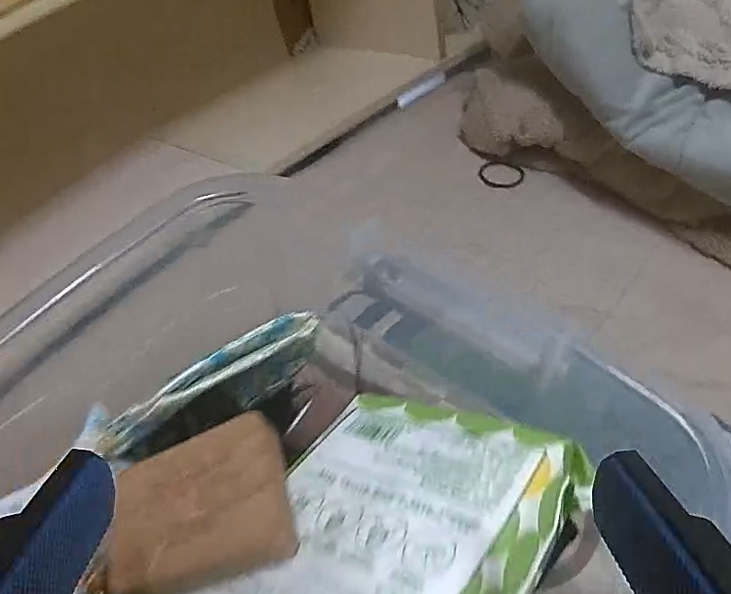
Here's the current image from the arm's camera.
Prompt: Which is nearer to the camera, would you say: the spot at (200, 310) or the spot at (323, 589)?
Response: The spot at (323, 589) is closest.

Prompt: which of the spot at (46, 307) and the spot at (55, 7) does the camera see from farther away
Response: The spot at (55, 7) is more distant.

Prompt: What distance is the spot at (638, 23) from the camera at?
Response: The depth is 45.6 centimeters.

Prompt: Looking at this photo, what's the depth of the spot at (2, 337)?
Response: Close to 20.3 centimeters.

Prompt: Give me the range from the camera to the spot at (252, 370).
Response: It's 24.2 centimeters away.

Prompt: I'd like to know the distance between the spot at (2, 337) and the spot at (638, 23).
Response: About 56.3 centimeters.

